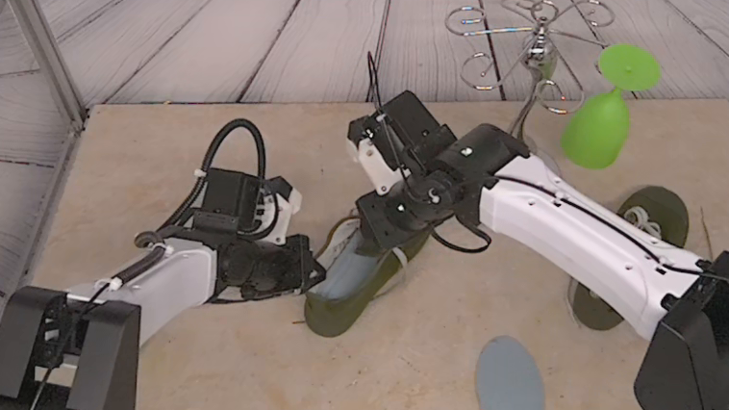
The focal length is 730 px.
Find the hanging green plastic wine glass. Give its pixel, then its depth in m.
(595, 129), 0.960 m
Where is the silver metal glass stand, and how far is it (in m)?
(527, 40), 0.926 m
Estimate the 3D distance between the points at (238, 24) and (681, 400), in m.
0.848
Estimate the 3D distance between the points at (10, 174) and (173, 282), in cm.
58.1
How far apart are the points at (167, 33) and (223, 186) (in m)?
0.470
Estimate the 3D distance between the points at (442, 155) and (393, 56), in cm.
57.5
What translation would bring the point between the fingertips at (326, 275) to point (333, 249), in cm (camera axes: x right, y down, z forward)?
0.7, -3.2, 2.0
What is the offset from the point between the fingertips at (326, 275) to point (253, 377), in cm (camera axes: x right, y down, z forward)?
-9.2, 12.7, -2.1
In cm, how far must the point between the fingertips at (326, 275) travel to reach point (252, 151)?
19.9
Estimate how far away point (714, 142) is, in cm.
120.9
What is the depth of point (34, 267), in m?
1.089
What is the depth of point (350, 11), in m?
1.132
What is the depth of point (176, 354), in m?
0.956
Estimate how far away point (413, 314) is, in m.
0.987
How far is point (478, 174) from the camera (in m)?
0.624
